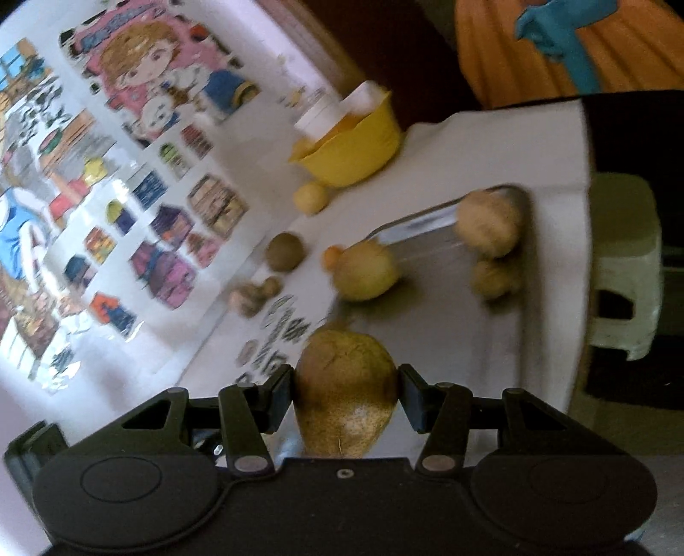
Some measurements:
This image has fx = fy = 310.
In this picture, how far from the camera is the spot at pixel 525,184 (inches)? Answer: 11.1 inches from the camera.
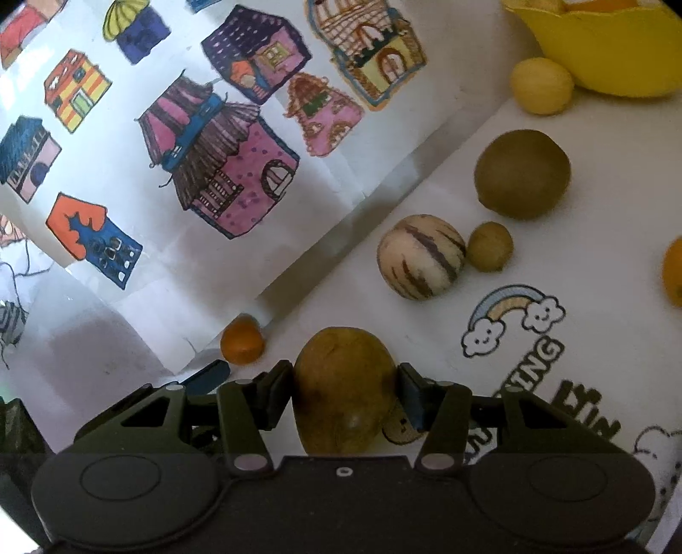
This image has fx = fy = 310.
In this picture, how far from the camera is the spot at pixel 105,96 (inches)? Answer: 4.9 inches from the camera.
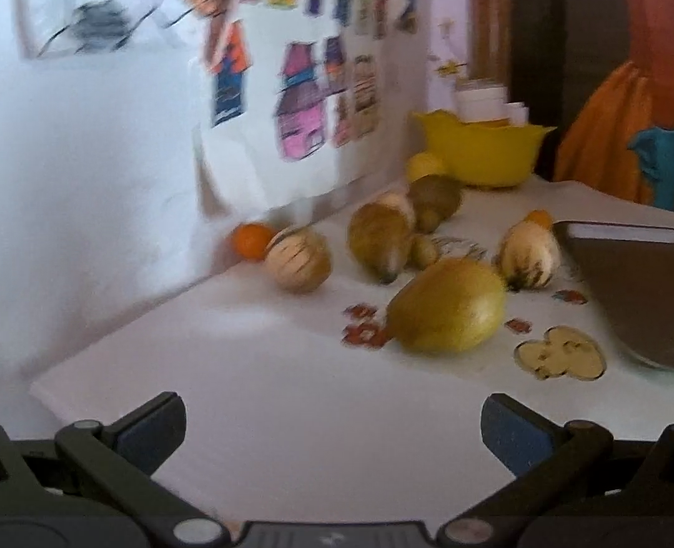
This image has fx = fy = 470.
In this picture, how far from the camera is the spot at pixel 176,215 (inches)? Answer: 12.6 inches from the camera.
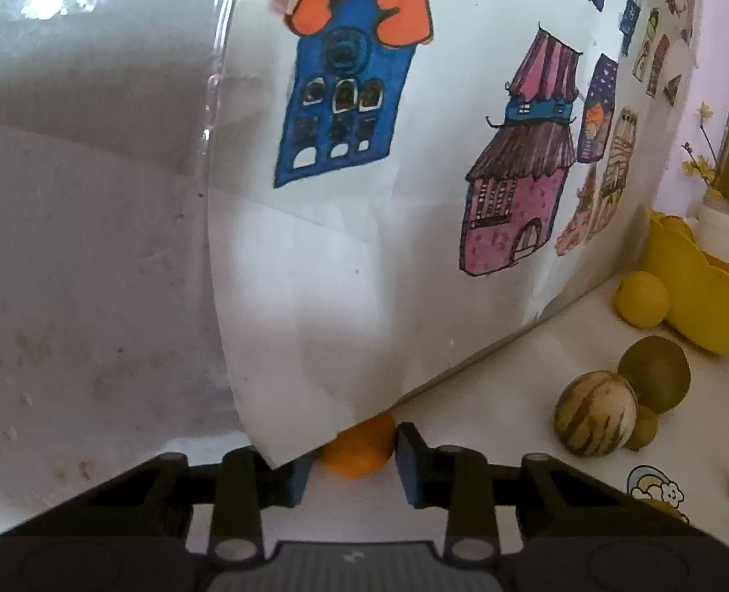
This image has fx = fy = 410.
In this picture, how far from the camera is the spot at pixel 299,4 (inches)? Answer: 2.9 inches from the camera.
